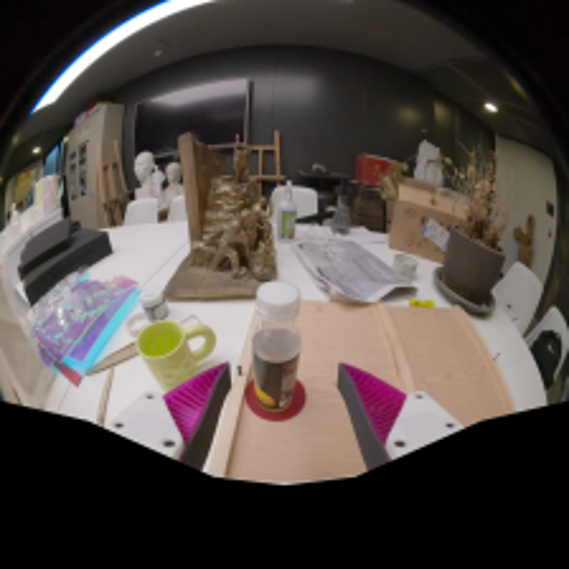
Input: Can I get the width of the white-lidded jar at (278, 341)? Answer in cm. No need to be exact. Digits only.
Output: 5
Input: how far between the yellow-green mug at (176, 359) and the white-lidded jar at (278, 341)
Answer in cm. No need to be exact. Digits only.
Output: 15
